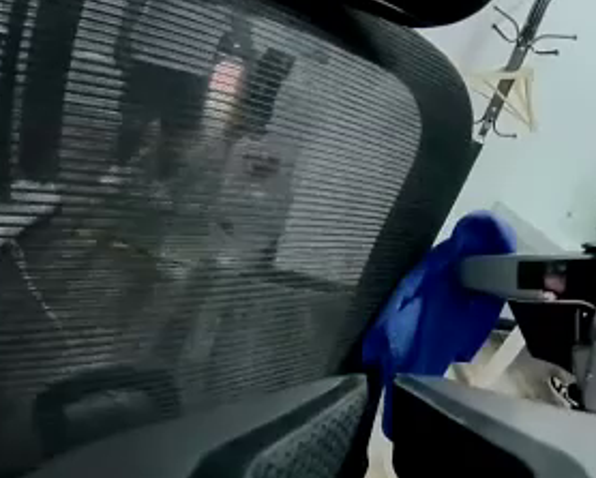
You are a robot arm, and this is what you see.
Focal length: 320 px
more remote of pixel (492, 157) and pixel (183, 5) ... Pixel (492, 157).
depth to the cloth ... 239 mm.
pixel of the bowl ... Not visible.
real distance pixel (479, 7) to pixel (554, 181) ... 1631 mm.
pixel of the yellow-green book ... Can't see any yellow-green book.
